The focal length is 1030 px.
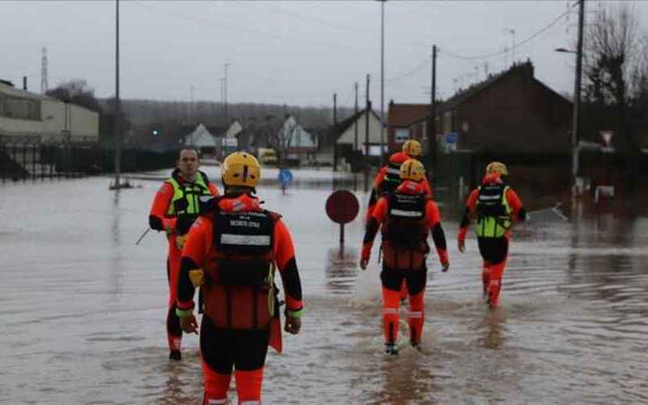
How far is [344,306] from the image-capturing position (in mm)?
12758

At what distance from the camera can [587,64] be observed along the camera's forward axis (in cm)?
5266

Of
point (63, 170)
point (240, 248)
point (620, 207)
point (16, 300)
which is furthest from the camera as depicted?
point (63, 170)

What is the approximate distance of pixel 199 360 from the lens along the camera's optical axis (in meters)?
9.20

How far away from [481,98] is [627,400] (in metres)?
63.6

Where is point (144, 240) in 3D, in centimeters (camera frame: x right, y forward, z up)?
(-390, 2228, -84)

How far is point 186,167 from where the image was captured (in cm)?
906

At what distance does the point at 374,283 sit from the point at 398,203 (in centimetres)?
548

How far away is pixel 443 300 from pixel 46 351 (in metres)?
5.63

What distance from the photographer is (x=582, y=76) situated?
2085 inches

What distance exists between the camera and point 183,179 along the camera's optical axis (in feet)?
30.0

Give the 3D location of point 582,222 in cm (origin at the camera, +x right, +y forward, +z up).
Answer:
(749, 2969, -57)

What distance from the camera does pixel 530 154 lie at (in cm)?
5553

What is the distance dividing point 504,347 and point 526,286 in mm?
5146

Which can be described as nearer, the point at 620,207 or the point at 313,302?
the point at 313,302

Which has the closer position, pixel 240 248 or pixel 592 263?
pixel 240 248

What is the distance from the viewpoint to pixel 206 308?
6.21 meters

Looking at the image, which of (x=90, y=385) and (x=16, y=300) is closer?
(x=90, y=385)

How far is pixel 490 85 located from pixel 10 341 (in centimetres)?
6223

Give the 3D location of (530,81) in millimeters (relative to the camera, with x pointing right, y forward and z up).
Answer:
(14181, 70312, 8298)

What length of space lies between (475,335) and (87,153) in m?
63.5

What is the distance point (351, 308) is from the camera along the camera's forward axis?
1263cm

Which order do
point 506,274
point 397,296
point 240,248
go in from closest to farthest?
point 240,248 < point 397,296 < point 506,274
